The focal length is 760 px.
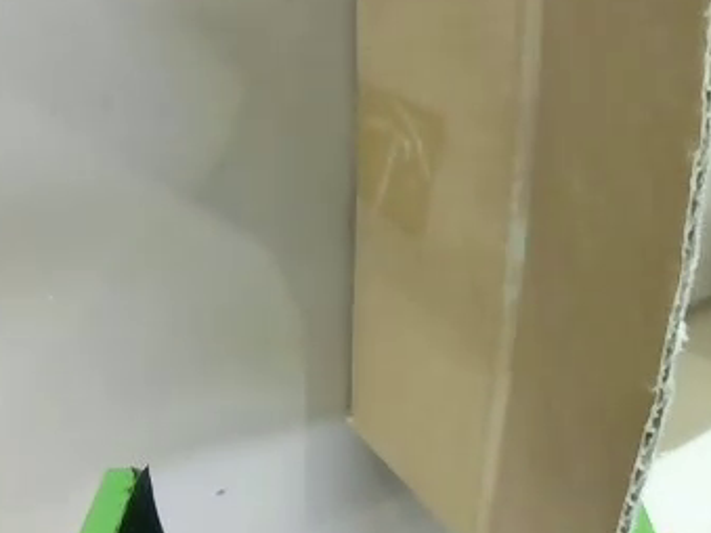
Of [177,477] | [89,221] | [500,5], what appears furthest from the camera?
[177,477]

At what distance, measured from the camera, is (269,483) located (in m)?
0.341

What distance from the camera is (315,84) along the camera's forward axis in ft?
0.918

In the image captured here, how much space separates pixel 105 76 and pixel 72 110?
0.052 feet

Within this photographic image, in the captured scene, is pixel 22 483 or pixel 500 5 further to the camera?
pixel 22 483

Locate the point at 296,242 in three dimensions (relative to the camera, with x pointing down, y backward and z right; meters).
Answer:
(-0.010, -0.301, -0.023)

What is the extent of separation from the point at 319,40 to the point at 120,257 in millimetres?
108

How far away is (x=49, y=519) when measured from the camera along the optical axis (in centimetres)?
29.0

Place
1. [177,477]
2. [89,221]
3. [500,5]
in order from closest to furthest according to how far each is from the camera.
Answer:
[500,5], [89,221], [177,477]

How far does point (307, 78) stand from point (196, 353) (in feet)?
0.379

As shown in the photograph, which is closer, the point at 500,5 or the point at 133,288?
the point at 500,5

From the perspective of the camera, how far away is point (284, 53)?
26.9 cm

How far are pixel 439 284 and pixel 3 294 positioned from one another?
152mm

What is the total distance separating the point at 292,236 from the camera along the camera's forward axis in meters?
0.299

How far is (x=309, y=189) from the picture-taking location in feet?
0.967

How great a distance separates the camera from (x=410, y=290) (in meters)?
0.278

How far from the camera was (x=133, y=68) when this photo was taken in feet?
0.799

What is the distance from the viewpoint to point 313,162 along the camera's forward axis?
0.956 feet

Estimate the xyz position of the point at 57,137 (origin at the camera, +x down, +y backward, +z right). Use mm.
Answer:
(-43, -239, -99)

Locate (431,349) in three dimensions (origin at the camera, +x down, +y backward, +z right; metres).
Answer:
(0.030, -0.271, 0.027)

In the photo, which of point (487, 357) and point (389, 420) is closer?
point (487, 357)

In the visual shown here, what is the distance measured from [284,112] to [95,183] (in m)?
0.074

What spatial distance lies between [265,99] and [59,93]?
75 mm
